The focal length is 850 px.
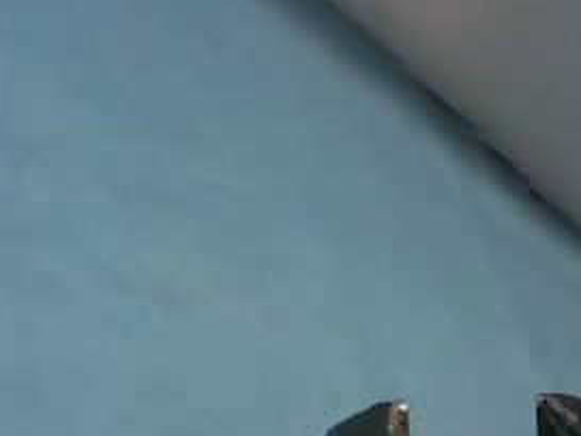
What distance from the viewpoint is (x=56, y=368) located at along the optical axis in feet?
0.590

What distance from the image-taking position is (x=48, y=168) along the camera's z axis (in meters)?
0.225

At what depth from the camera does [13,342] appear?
0.177 m

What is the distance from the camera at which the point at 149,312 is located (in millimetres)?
214

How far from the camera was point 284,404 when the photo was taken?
0.225 m

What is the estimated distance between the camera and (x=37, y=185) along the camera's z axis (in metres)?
0.218

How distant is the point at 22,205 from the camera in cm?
20.9

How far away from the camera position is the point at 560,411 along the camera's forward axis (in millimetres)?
88
